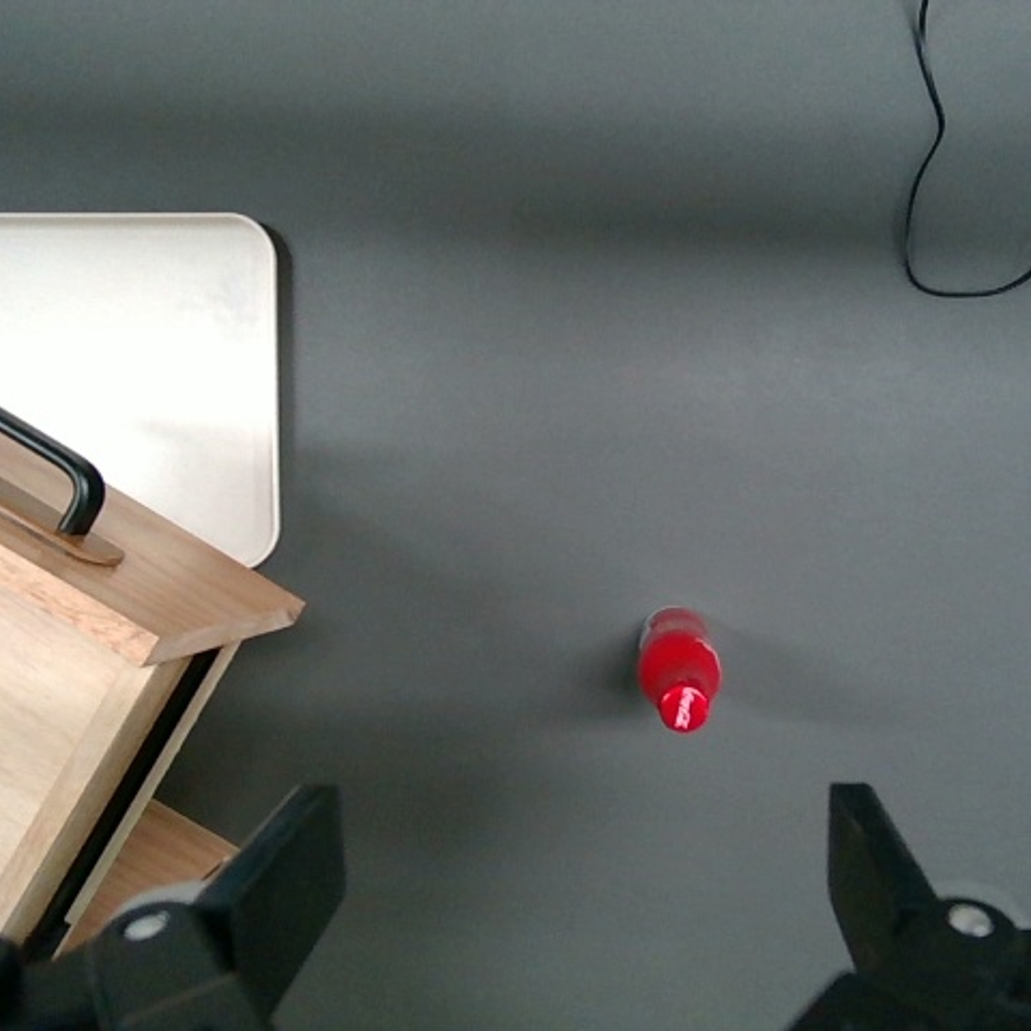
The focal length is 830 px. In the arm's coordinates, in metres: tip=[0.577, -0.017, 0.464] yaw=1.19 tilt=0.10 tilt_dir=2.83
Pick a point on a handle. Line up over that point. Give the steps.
Handle: at (82, 492)
Spot straight below the gripper: (625, 565)
Error right in the image ≈ -0.236 m
Error up in the image ≈ 0.063 m
Image right, in the arm's axes = (cos(yaw), sin(yaw)) = (cos(1.19), sin(1.19)) = (0.372, 0.928)
Image up, in the arm's axes = (-sin(yaw), cos(yaw)) = (-0.928, 0.372)
Move = error right × image right + error up × image up = -0.236 × (0.372, 0.928) + 0.063 × (-0.928, 0.372) = (-0.146, -0.196) m
New position = tip + move = (0.577, -0.017) + (-0.146, -0.196) = (0.431, -0.213) m
Distance to move = √((-0.146)² + (-0.196)²) = 0.244 m
Lined up to begin with (within 0.02 m)? 0.244 ≥ 0.02, so no
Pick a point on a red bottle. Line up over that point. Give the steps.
Red bottle: at (679, 671)
Spot straight below the gripper: (625, 565)
Error right in the image ≈ 0.033 m
Error up in the image ≈ -0.046 m
Image right, in the arm's axes = (cos(yaw), sin(yaw)) = (cos(1.19), sin(1.19)) = (0.372, 0.928)
Image up, in the arm's axes = (-sin(yaw), cos(yaw)) = (-0.928, 0.372)
Move = error right × image right + error up × image up = 0.033 × (0.372, 0.928) + (-0.046) × (-0.928, 0.372) = (0.055, 0.014) m
New position = tip + move = (0.577, -0.017) + (0.055, 0.014) = (0.632, -0.003) m
Distance to move = √(0.055² + 0.014²) = 0.057 m
Lined up to begin with (within 0.02 m)? 0.057 ≥ 0.02, so no
